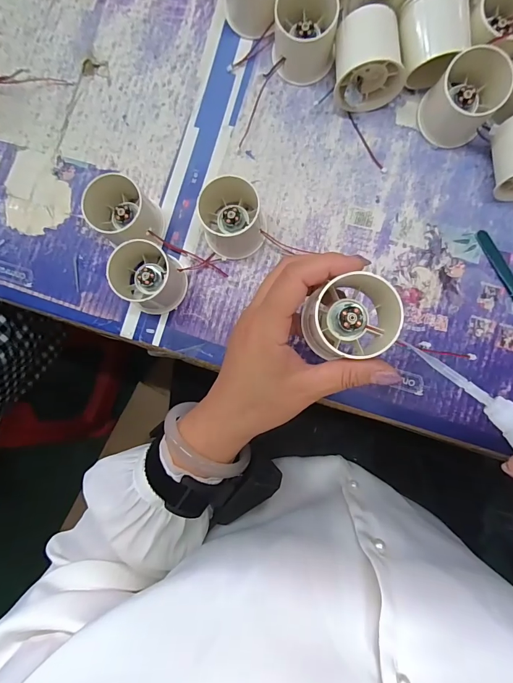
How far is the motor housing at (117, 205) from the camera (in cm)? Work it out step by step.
Edge pixels: (100, 175), (161, 236)
True span ≈ 7.6 cm
Apparent span = sqrt((161 - 100)^2 + (236 - 175)^2) = 86 px
Focal length ≈ 360 px
Depth = focal length * true span / apparent span = 360 * 7.6 / 86 = 31.8 cm
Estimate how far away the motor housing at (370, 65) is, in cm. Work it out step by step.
Edge pixels: (374, 3), (370, 111)
True span ≈ 9.2 cm
Apparent span = sqrt((374 - 370)^2 + (111 - 3)^2) = 108 px
Depth = focal length * true span / apparent span = 360 * 9.2 / 108 = 30.7 cm
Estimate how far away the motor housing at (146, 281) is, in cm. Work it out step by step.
Edge pixels: (111, 254), (183, 299)
True span ≈ 7.4 cm
Apparent span = sqrt((183 - 111)^2 + (299 - 254)^2) = 85 px
Depth = focal length * true span / apparent span = 360 * 7.4 / 85 = 31.3 cm
